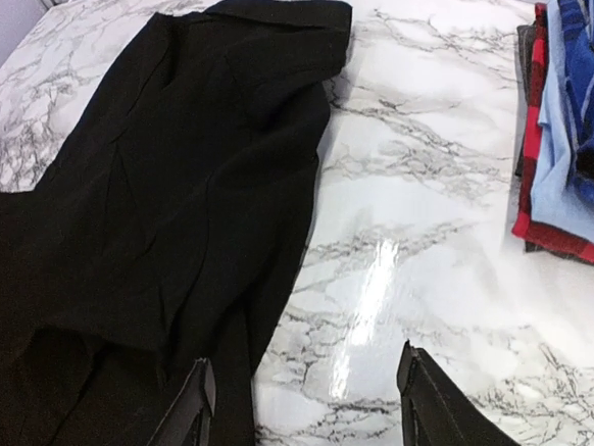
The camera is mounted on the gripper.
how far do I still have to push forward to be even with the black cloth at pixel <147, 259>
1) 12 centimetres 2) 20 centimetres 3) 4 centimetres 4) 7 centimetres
1)

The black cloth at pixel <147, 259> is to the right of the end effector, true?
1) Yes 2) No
2)

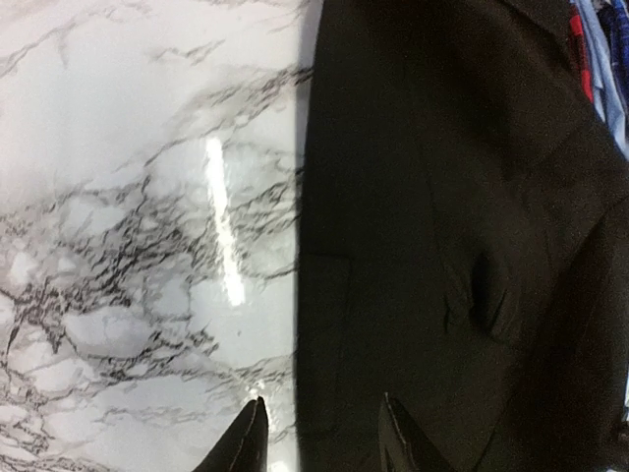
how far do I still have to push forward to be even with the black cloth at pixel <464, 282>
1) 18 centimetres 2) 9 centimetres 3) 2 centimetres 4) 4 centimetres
2)

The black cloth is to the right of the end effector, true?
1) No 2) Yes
2)

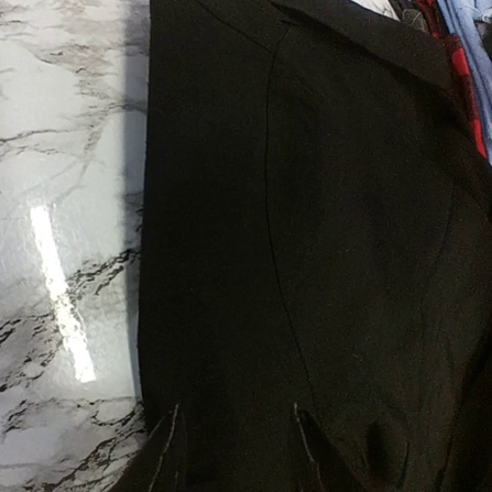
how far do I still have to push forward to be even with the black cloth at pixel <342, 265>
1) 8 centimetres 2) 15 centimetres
1)

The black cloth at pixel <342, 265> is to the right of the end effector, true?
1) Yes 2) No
1)

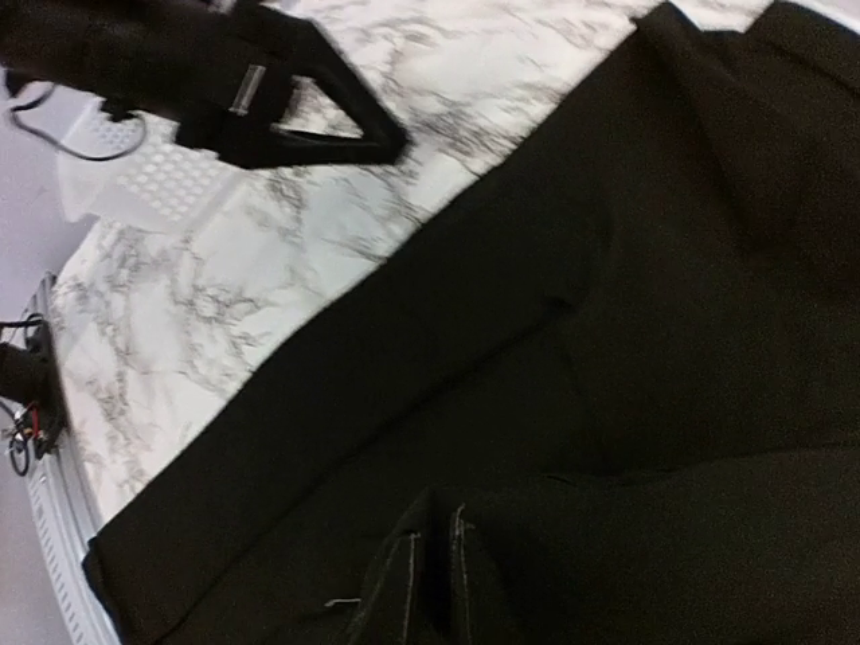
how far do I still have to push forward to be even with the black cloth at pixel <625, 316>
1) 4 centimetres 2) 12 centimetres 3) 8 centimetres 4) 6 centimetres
2)

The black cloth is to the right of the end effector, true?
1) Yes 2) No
1)

